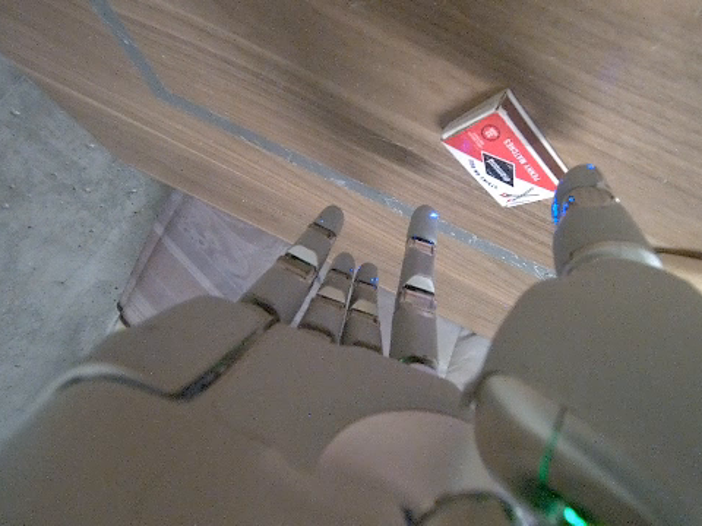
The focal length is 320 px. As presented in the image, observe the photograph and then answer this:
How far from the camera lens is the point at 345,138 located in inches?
8.40

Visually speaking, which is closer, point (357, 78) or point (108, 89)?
point (357, 78)

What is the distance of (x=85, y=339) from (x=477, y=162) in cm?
72.7

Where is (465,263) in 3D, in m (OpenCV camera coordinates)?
(0.106, 0.001, 0.285)

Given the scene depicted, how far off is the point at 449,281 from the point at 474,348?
18.0 centimetres

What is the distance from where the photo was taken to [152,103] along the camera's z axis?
1.003 feet

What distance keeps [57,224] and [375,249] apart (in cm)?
45.3

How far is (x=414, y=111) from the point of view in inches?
6.55

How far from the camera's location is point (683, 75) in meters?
0.095

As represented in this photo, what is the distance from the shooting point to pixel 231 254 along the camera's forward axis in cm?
51.2

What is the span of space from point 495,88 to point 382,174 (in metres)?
0.104

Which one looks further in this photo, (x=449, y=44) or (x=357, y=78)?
(x=357, y=78)

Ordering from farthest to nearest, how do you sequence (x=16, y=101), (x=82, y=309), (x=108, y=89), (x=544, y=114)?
1. (x=82, y=309)
2. (x=16, y=101)
3. (x=108, y=89)
4. (x=544, y=114)

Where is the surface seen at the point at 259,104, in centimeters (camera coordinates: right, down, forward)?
(-5.9, -9.8, 22.9)

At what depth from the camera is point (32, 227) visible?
47.5 centimetres

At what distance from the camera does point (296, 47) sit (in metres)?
0.170

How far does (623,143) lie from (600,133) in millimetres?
10

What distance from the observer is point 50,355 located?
57.8 cm

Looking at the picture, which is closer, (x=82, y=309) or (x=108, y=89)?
(x=108, y=89)

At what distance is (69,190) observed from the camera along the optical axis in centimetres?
49.8

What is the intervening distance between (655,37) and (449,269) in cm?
23.3

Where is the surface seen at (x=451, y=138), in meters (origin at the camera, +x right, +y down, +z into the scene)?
(0.048, -0.055, 0.151)

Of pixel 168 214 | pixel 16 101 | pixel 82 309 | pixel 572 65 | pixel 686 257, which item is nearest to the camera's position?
pixel 572 65
